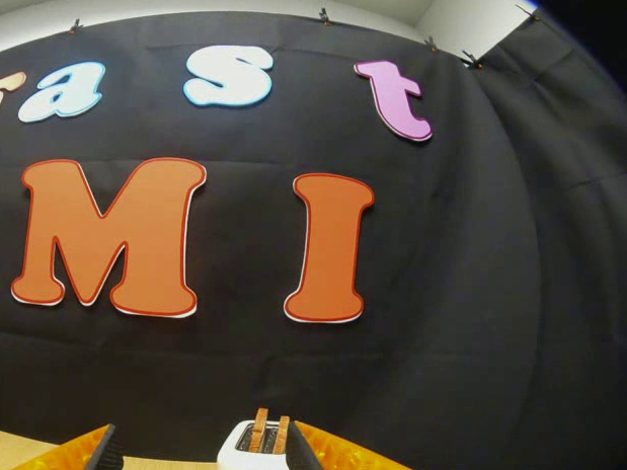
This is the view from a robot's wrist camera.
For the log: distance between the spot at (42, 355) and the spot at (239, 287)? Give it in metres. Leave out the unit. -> 0.495
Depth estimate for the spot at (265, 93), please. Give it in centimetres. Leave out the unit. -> 79.5
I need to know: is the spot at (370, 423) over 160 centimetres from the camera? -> No
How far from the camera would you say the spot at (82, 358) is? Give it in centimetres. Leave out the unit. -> 51.8
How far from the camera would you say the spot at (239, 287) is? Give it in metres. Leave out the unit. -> 0.663
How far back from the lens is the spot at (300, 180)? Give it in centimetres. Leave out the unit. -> 75.4
